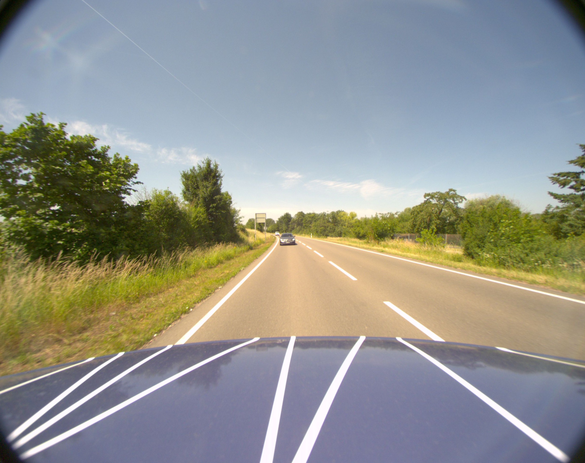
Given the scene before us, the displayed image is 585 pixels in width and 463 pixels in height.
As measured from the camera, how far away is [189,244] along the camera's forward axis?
13768 millimetres

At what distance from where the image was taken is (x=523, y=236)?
9022 millimetres

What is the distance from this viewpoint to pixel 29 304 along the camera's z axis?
402cm

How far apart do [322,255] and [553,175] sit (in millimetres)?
37108

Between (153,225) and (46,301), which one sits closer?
(46,301)

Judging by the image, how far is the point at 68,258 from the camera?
5742mm

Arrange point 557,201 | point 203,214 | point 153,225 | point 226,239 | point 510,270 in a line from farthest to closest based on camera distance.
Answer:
point 557,201 > point 226,239 > point 203,214 > point 153,225 > point 510,270

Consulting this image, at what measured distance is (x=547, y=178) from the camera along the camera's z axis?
27.6 meters

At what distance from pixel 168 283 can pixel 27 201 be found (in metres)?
4.03

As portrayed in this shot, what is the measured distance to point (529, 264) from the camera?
7.49 m

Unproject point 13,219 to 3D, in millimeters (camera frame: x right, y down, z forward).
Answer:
(-6460, -335, 4733)

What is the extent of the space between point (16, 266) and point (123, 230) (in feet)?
9.24

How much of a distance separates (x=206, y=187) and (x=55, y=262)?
12340mm

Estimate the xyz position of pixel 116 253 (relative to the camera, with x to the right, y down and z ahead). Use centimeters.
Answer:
(-583, 63, 678)

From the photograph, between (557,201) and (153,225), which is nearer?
(153,225)

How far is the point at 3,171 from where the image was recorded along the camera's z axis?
5.20m

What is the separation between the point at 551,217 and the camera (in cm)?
3140

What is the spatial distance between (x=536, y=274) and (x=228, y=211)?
2121 centimetres

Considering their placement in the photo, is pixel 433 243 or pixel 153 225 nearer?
pixel 153 225

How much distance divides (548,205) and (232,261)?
1859 inches

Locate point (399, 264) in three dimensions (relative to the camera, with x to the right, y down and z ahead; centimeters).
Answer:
(481, 138, 936)

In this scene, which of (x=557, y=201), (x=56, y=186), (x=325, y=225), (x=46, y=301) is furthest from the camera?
(x=325, y=225)

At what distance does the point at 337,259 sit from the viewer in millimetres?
11599
